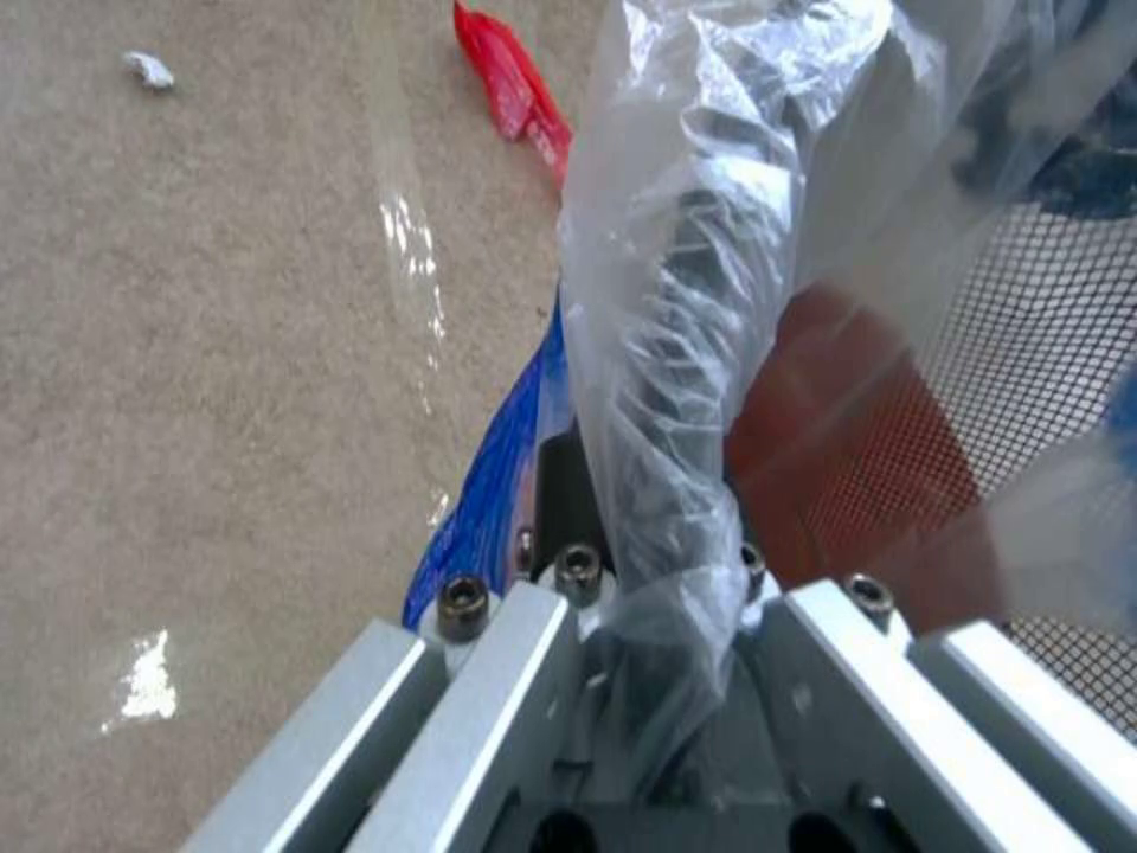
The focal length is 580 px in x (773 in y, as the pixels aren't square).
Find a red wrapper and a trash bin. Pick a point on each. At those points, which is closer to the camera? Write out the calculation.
Red wrapper: at (516, 84), depth ≈ 60.8 cm
Trash bin: at (853, 474), depth ≈ 21.6 cm
Comparison: 21.6 < 60.8
Closer to the camera: trash bin
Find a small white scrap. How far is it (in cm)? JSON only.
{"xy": [148, 70], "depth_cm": 49.5}
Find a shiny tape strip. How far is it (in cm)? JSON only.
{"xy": [408, 254], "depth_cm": 53.5}
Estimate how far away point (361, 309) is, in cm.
50.0
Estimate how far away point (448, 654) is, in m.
0.088
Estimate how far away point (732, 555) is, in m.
0.094
